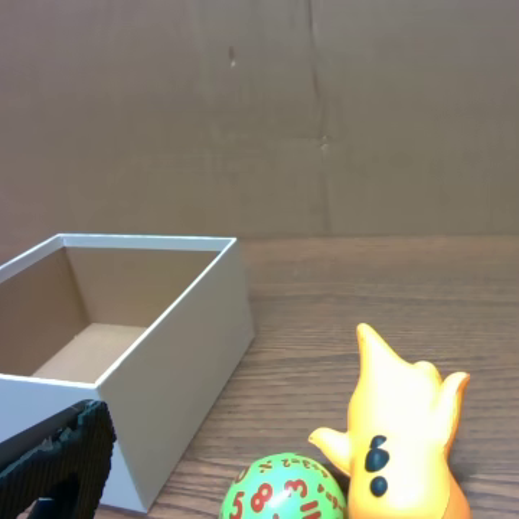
If I crop a thin strip at a time from the right side, which of the green numbered ball at (284, 489) or the yellow toy at (391, 451) stays in the picture longer?
The green numbered ball.
If I'm looking into the lens and want the yellow toy at (391, 451) moved next to the green numbered ball at (284, 489), do I move it to my left or right?
Right.
